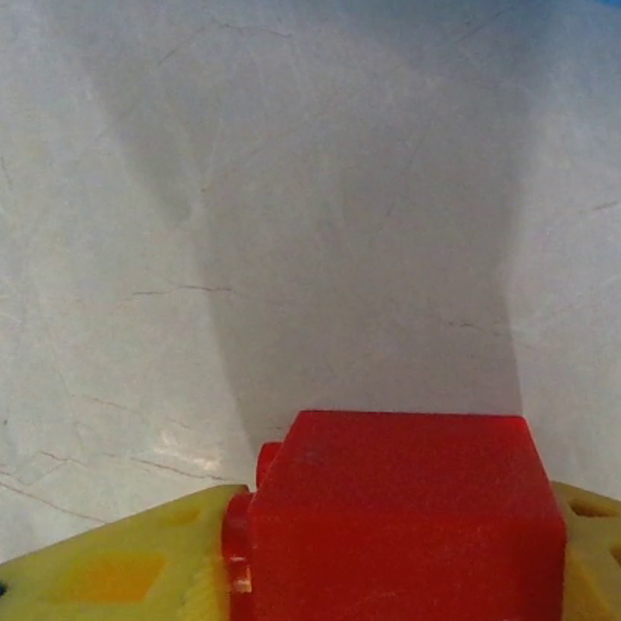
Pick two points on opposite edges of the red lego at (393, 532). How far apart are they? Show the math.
True size ≈ 4.3 cm
Opposite edges: (223, 532), (564, 532)
Size in the image = 564 − 223 = 341 px
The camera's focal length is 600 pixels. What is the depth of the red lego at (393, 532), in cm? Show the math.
Distance = focal length × true size ÷ size in the image = 600 × 4.3 ÷ 341 = 7.6 cm
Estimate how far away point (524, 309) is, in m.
0.096
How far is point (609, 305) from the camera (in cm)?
9.4
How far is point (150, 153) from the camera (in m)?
0.095
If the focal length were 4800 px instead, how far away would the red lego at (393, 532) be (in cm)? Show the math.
Distance = focal length × true size ÷ size in the image = 4800 × 4.3 ÷ 341 = 60.5 cm
